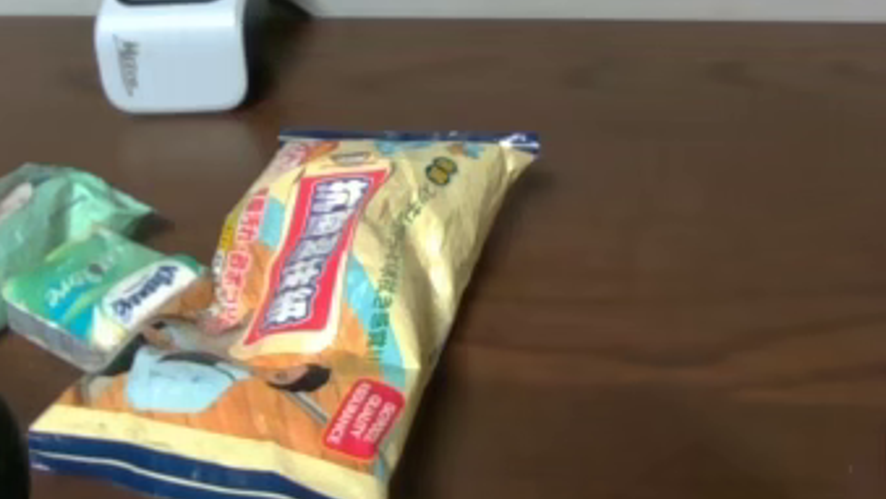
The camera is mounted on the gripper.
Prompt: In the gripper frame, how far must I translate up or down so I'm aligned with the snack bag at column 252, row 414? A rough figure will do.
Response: down: 11 centimeters

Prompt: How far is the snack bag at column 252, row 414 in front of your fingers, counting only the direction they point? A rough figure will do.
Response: 13 centimeters

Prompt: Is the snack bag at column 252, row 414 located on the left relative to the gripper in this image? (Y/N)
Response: Y

